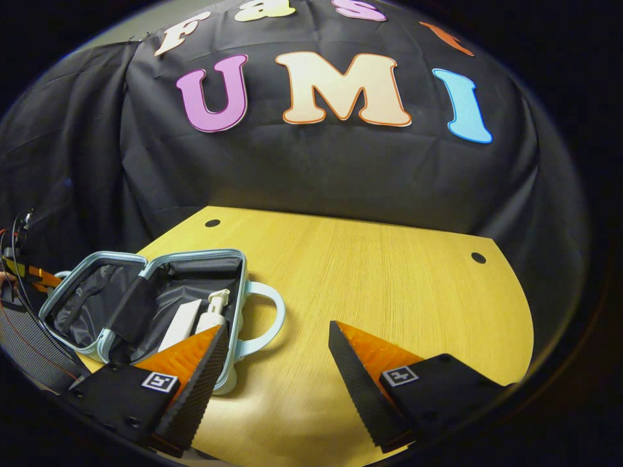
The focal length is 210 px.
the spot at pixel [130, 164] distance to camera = 742 millimetres
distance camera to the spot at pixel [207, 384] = 72 millimetres
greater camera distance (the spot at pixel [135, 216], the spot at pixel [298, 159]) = The spot at pixel [135, 216]
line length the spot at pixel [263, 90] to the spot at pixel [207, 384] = 774 millimetres
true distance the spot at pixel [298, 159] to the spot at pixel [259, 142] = 150 millimetres
